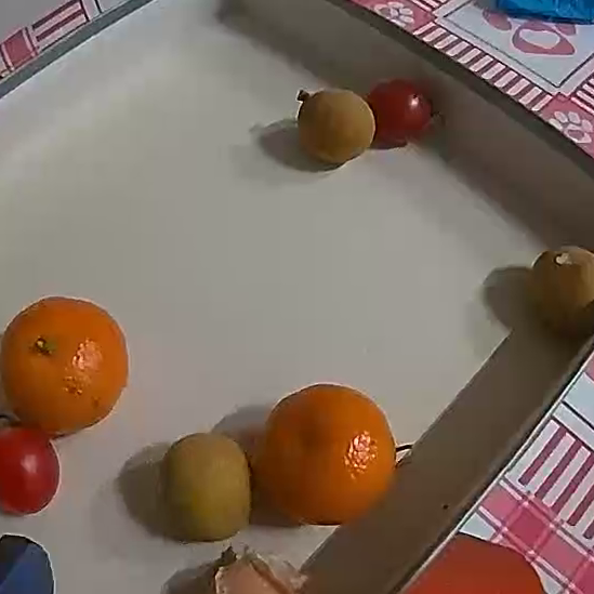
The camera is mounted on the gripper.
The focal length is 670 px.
Q: Does a 11 mm opening suffice to grasp the brown round fruit at 339,126 across its width?
A: No
Q: For this photo, is the red tomato at 21,467 or the brown round fruit at 339,126 closer to the camera?
A: The red tomato
Q: Please report the distance between the lens and the shallow white tray at 134,174. (in mm) No need to be exact.
A: About 229 mm
